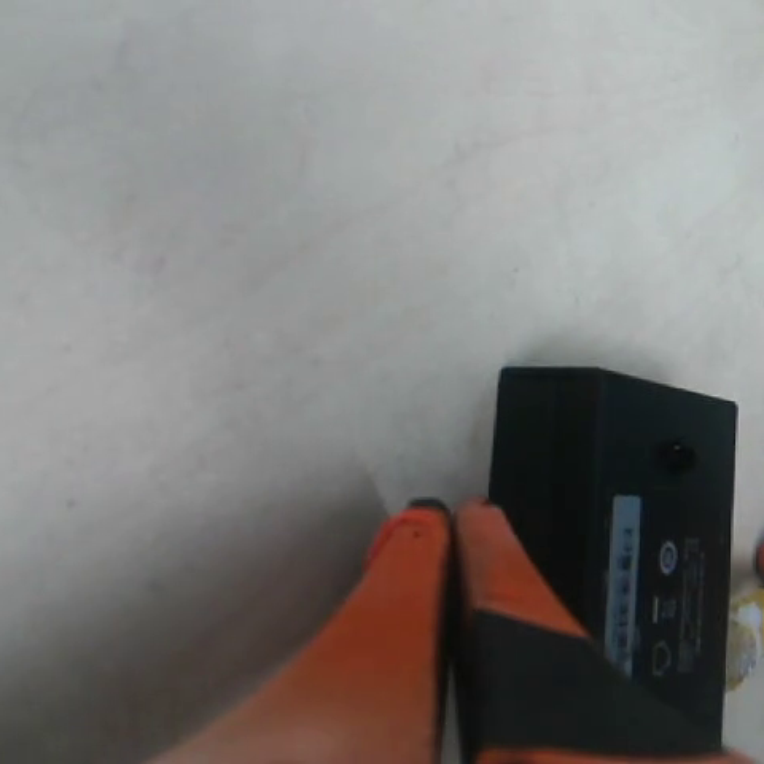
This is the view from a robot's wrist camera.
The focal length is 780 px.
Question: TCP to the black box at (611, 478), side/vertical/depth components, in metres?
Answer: right: 0.026 / up: 0.004 / forward: 0.017

